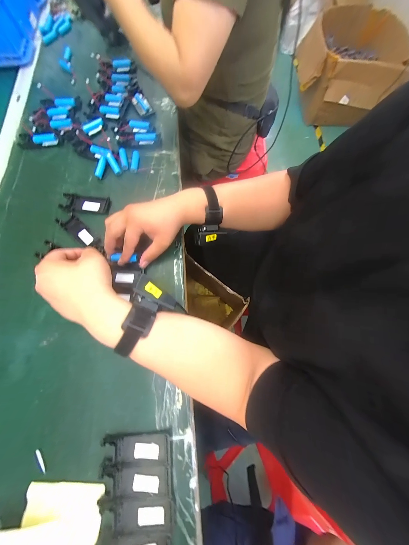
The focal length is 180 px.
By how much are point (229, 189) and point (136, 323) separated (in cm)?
30.2

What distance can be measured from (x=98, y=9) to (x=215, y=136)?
36.2cm

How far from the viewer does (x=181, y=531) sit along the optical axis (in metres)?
0.251

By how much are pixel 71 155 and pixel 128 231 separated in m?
0.308

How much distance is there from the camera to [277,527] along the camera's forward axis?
372mm

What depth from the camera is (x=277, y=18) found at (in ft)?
1.308

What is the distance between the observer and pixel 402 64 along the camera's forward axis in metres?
1.044

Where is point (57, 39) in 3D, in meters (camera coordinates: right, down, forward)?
(-0.441, -0.702, 0.552)

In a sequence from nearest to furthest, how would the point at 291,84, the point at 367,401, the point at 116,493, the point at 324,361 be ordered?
the point at 367,401 < the point at 324,361 < the point at 116,493 < the point at 291,84

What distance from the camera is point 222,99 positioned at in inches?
20.46

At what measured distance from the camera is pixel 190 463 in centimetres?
27.5

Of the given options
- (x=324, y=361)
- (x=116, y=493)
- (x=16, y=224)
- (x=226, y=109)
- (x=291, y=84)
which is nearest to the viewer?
(x=324, y=361)

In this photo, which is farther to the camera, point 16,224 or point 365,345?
point 16,224

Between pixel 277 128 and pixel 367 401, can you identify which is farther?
pixel 277 128

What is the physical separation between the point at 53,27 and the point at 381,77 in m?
1.644

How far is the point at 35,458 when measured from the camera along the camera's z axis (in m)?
0.272

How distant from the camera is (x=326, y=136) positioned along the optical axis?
4.643ft

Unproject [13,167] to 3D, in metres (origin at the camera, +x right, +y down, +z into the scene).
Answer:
(-0.449, -0.247, 0.432)

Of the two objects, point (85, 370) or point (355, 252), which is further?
point (85, 370)

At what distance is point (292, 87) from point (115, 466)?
6.253 ft

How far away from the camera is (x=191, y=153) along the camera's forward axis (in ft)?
2.190

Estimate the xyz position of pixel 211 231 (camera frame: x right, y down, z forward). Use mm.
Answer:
(14, -84, 381)

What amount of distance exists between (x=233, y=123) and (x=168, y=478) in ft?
2.742
